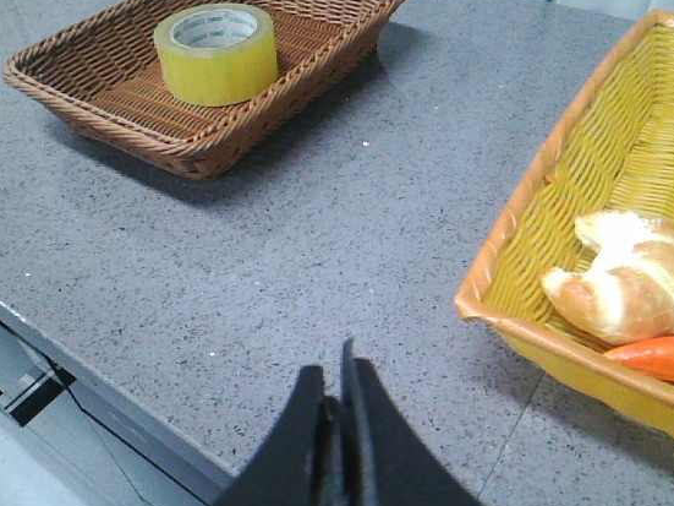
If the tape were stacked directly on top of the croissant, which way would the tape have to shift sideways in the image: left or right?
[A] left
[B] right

B

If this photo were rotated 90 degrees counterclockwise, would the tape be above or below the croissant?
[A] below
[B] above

A

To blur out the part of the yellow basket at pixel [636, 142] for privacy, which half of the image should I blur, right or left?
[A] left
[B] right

B

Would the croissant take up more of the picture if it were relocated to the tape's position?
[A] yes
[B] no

B

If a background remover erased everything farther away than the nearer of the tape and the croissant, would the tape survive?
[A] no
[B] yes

A

